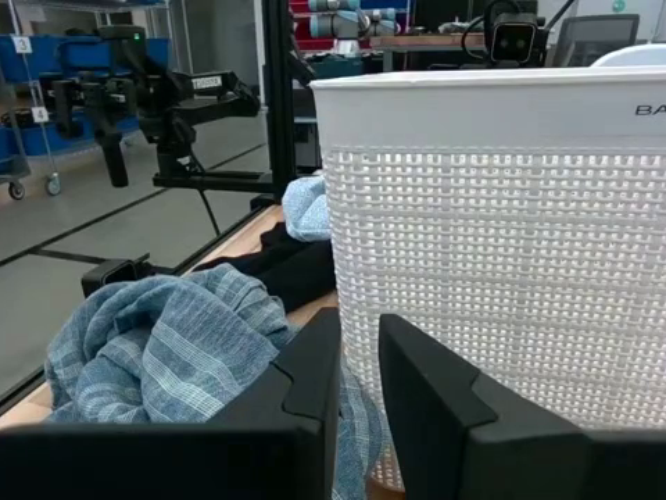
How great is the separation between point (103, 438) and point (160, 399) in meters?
0.18

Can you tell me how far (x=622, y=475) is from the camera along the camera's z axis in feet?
0.12

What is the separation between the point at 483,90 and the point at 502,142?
0.02m

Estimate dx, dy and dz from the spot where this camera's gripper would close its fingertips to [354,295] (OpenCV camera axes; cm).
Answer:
(0.1, -0.2, 6.3)

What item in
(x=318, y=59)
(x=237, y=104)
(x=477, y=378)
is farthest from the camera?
(x=318, y=59)

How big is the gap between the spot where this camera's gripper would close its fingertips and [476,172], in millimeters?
69

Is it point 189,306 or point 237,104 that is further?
point 237,104

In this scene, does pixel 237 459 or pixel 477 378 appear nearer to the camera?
pixel 237 459

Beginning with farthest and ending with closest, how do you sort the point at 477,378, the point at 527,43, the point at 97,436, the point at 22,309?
the point at 22,309 → the point at 527,43 → the point at 477,378 → the point at 97,436

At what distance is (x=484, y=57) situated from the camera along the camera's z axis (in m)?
0.53

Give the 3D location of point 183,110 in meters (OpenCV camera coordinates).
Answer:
(-0.274, -0.255, 0.810)

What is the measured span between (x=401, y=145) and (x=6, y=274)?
8.212ft

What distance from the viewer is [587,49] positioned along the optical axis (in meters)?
3.20

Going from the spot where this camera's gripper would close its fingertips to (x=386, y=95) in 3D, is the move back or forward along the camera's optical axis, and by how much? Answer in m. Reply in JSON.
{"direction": "forward", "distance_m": 0.032}

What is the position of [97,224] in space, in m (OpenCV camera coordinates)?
(-1.433, -0.156, 2.668)

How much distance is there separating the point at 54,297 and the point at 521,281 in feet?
6.97

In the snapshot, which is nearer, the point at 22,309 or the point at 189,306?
the point at 189,306

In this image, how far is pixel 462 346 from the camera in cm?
17.2

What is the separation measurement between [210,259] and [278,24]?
0.39 metres

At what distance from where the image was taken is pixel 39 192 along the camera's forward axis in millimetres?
3310

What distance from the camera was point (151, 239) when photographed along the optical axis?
2425 mm

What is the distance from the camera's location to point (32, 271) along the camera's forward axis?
2.10 meters

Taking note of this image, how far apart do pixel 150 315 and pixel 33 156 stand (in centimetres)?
390.4

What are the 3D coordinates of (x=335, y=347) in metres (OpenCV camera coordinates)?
(0.000, 0.018, 0.083)

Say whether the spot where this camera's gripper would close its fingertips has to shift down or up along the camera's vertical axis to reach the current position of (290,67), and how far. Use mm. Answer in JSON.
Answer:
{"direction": "up", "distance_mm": 316}

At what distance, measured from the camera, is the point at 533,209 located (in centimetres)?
14.6

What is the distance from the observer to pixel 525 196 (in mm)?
145
